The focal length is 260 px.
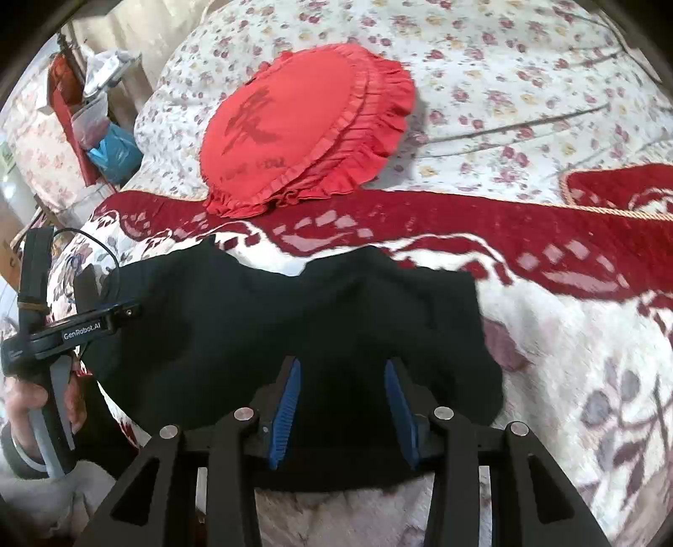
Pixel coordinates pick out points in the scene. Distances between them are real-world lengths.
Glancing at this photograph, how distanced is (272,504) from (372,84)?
46.9cm

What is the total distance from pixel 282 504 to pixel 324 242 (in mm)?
228

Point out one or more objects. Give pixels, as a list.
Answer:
- blue bag [113,152]

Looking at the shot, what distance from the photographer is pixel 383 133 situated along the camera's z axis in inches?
11.78

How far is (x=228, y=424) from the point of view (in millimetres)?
69

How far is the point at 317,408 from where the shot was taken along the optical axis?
0.142m

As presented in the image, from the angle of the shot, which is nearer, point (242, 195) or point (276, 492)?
point (276, 492)

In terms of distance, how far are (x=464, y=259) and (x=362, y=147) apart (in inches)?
8.65

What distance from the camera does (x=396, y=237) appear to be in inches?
9.17

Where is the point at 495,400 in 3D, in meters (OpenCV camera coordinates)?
(0.087, 0.057, 0.117)

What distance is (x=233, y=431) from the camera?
0.218 feet

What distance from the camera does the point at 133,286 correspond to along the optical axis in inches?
10.19

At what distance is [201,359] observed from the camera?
0.177 metres

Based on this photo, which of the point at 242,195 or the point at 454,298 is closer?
the point at 454,298

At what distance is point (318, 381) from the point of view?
146 mm

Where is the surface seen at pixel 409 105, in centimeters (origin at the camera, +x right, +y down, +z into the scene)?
(10.0, -27.1, 28.0)

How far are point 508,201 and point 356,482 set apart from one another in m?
0.303
